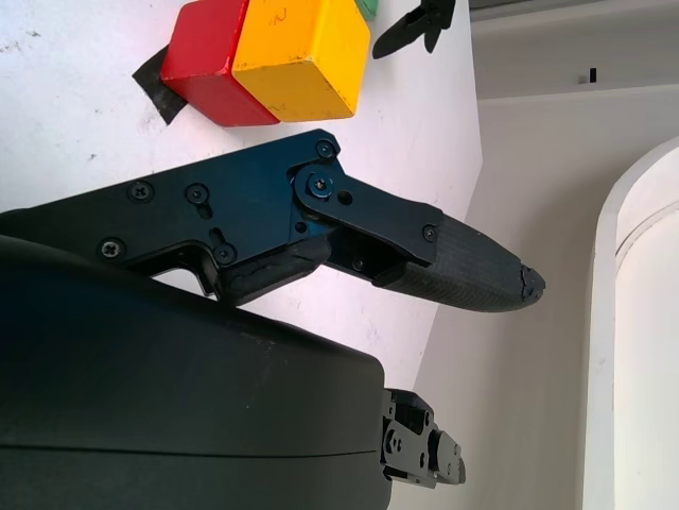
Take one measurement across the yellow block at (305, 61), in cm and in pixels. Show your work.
Physical span ≈ 6.7 cm
Edges: (234, 61), (366, 61)
Span in pixels = 366 − 234 = 132 px
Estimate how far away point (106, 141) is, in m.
0.198
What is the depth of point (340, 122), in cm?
39.8
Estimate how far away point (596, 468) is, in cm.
56.5
